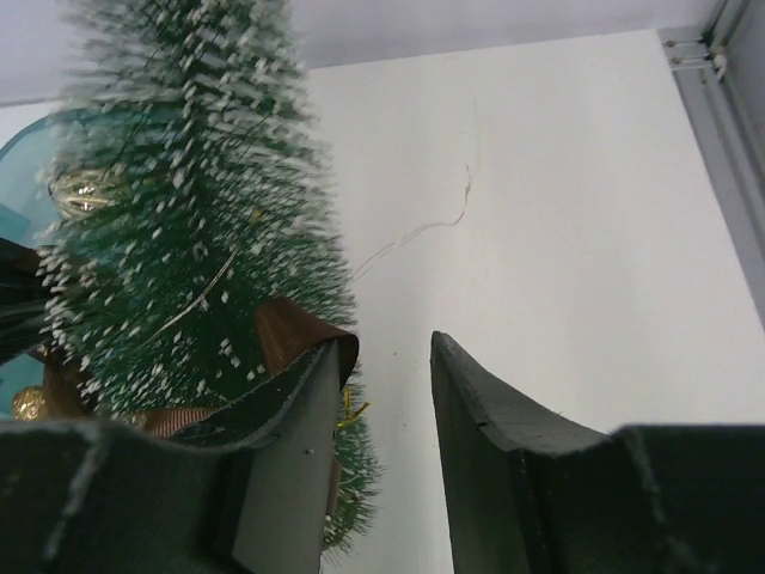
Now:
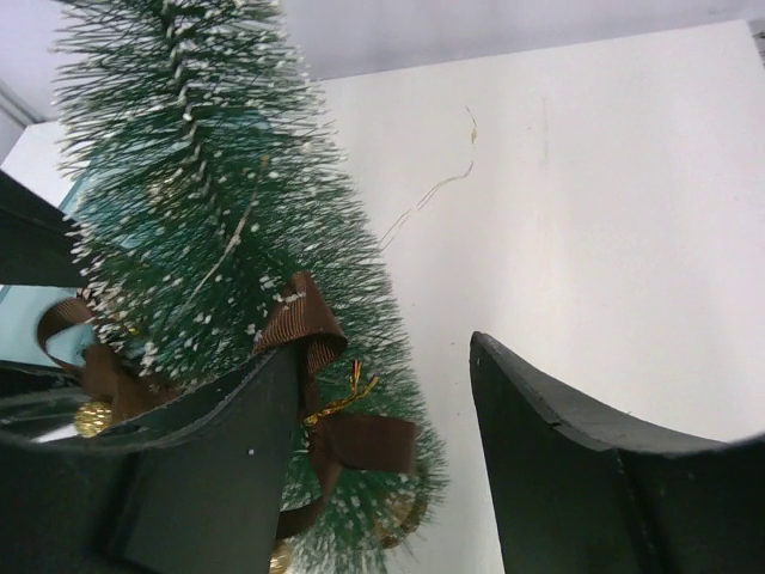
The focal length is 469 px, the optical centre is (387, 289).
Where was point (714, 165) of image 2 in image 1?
[634, 170]
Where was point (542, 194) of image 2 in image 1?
[477, 199]
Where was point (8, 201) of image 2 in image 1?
moved
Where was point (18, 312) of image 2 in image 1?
out of view
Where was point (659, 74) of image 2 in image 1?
[582, 79]
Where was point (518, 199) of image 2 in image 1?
[454, 204]
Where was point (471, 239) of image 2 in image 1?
[410, 247]
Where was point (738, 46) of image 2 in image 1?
[650, 54]
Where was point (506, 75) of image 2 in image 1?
[438, 77]
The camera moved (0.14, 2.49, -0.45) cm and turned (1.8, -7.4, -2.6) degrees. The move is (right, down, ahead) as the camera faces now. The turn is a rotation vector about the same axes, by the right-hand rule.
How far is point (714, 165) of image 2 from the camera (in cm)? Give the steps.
In image 1: (634, 170)
Lens distortion: small
Without the rotation = (634, 170) rotated by (-1.8, 7.4, 2.6) degrees = (721, 190)
Parallax in y = 190 - 165 = 25 px
Pixels from centre = 190 - 289 = -99 px
Depth = (focal length * move down - pixels from centre * move ahead) / parallax = (469 * 2.49 - (-99) * (-0.45)) / 25 = (1167.81 - 44.55) / 25 = 1123.26 / 25 = 44.9 cm
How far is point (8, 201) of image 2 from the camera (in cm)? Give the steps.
In image 1: it moved, so can't triangulate
Estimated depth ≈ 16.5 cm
